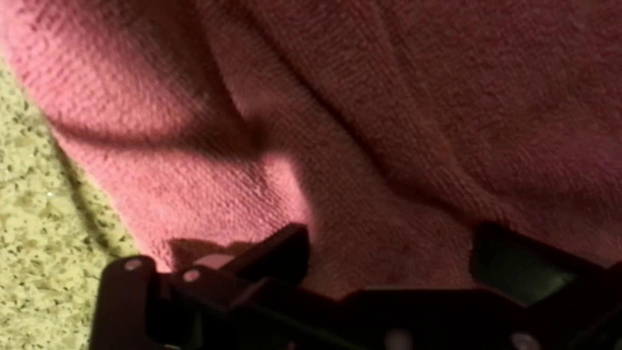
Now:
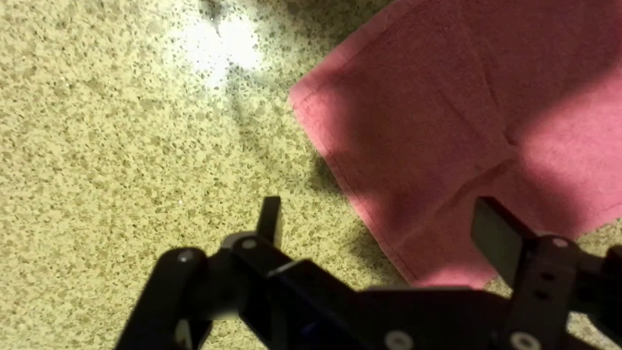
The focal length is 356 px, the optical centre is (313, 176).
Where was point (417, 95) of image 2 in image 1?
out of view
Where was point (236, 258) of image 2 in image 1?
on the gripper
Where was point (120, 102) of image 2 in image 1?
out of view
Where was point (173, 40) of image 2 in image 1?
out of view
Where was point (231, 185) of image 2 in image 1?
out of view
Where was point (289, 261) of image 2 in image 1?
on the gripper
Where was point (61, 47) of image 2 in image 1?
out of view
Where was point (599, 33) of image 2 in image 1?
out of view
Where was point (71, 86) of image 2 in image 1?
out of view
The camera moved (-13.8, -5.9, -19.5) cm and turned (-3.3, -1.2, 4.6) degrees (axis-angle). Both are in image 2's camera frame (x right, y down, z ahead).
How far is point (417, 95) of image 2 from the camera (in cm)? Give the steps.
Same point in image 1: out of view, so can't triangulate
Estimated depth ~ 28.3 cm
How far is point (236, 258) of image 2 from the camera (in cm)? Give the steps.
Same point in image 1: it moves with the camera, so can't triangulate
Estimated depth ~ 10.9 cm
